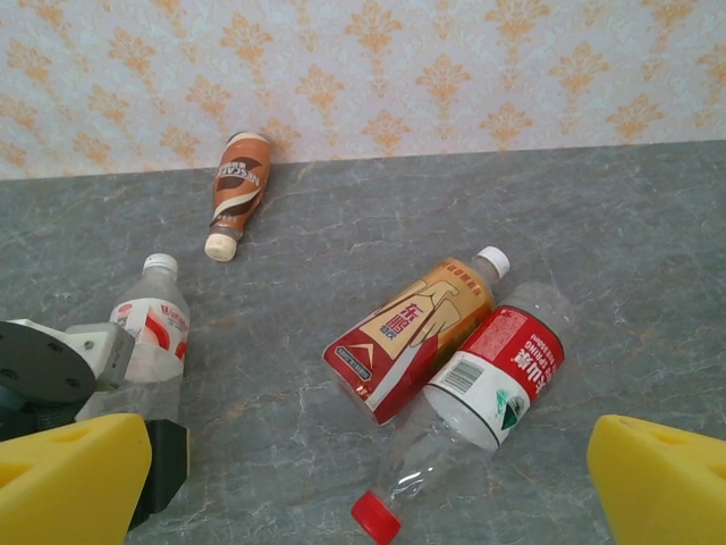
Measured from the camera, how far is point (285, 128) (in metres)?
0.568

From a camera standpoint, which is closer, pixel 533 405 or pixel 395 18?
pixel 533 405

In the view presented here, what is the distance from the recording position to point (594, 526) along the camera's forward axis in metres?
0.298

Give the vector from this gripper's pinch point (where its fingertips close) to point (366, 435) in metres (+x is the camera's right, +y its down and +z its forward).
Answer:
(-0.001, 0.100, 0.265)

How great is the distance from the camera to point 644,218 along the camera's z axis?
1.488 feet

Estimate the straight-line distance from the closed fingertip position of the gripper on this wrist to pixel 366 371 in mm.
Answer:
234

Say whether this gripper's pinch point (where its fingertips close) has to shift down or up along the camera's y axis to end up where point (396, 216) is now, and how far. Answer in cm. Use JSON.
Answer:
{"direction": "up", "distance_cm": 9.5}

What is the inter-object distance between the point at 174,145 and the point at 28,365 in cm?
48.5

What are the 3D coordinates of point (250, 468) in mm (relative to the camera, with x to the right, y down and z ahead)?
(-95, 161, 356)

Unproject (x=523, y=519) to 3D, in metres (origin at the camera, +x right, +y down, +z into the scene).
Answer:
(0.109, 0.175, 0.307)

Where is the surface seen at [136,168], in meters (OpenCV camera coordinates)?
(-0.339, -0.147, 0.647)

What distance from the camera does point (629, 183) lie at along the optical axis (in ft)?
1.598

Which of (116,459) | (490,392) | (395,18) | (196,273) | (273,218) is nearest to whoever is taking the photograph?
(116,459)

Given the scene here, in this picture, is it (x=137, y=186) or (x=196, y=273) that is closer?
(x=196, y=273)

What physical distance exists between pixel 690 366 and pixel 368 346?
261 millimetres

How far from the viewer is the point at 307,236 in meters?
0.507

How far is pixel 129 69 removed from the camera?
20.77 inches

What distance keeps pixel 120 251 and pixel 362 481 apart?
1.325 ft

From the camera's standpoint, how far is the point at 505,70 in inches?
18.78

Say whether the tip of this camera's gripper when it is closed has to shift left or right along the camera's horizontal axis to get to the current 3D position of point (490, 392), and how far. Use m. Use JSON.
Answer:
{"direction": "right", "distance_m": 0.085}

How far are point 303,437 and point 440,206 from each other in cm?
28.9

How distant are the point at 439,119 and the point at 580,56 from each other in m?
0.160

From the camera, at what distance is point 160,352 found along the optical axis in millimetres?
386

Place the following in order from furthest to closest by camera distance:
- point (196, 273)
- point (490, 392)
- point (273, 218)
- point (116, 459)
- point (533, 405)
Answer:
point (273, 218) → point (196, 273) → point (533, 405) → point (490, 392) → point (116, 459)

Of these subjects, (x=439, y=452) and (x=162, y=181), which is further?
(x=162, y=181)

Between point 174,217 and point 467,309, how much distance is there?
39.9 cm

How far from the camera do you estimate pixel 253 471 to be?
353mm
